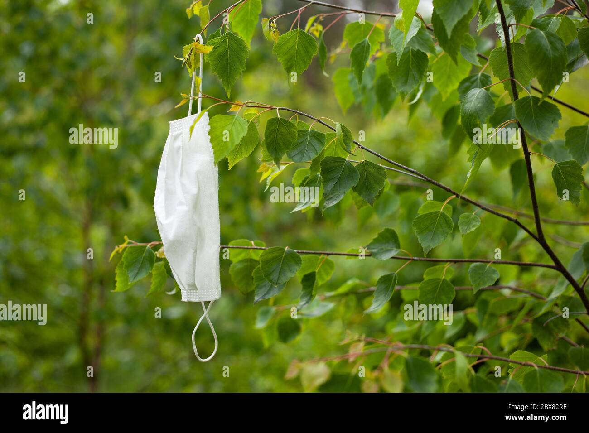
Q: Estimate the true distance between the tree branch at (415, 260) and the green leaf at (546, 58). (Unit: inches)
A: approximately 9.6 inches
Q: The hanging face mask at (190, 211) to the slender branch at (388, 160), how far (inches)?
A: approximately 7.8 inches
Q: How far is it from the spot at (169, 163) over to the mask elastic ear loop at (193, 80) (inches)?
A: approximately 3.9 inches
Q: Not the pixel distance, the real one: how far is the spot at (190, 152) from the spot at (243, 277) (inches)?
A: approximately 5.8 inches
Q: What's the depth to the green leaf at (546, 58) (inches)?
A: approximately 24.3 inches
